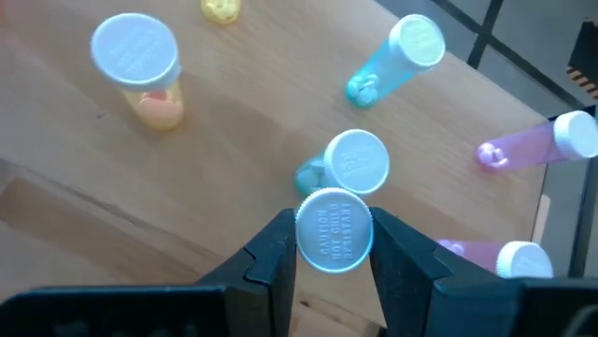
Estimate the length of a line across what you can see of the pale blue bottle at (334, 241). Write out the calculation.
Real span ≈ 2.7 cm
Edge pixels: (334, 187), (334, 272)
Apparent span = 272 − 187 = 85 px
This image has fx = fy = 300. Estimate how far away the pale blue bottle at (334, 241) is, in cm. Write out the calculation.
Depth = focal length × real span / apparent span = 300 × 2.7 / 85 = 9.5 cm
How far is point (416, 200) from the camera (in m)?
0.198
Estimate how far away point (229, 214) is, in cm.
16.2
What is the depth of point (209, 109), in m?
0.168
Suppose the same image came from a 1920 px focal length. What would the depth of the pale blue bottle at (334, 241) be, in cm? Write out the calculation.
Depth = focal length × real span / apparent span = 1920 × 2.7 / 85 = 61.0 cm
